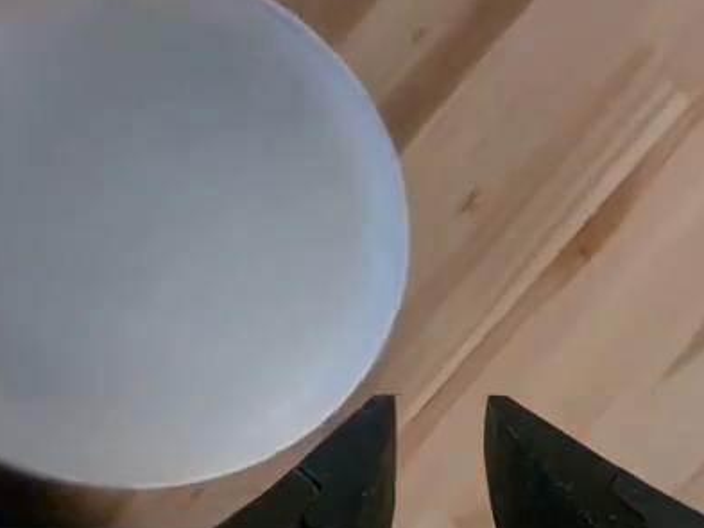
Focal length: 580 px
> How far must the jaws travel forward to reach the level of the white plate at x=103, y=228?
11.3 centimeters.
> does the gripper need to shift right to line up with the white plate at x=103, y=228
Nope.
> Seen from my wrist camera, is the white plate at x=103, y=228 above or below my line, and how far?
Up: 1.6 centimeters.
